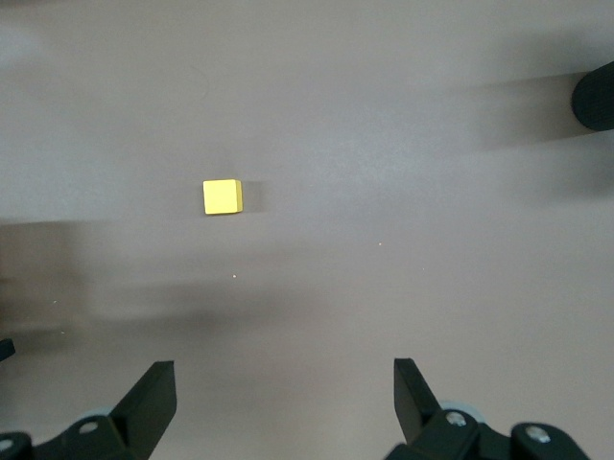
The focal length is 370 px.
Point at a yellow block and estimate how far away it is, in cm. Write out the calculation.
Pixel: (223, 194)
Endpoints: (204, 197), (241, 195)
Span in the image = √((241 − 204)² + (197 − 195)²) = 37 px
Actual span ≈ 5.5 cm
Depth = focal length × actual span ÷ span in the image = 370 × 5.5 ÷ 37 = 55.0 cm
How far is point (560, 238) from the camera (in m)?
0.601
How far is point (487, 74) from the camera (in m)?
0.582
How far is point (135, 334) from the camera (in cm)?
63.0
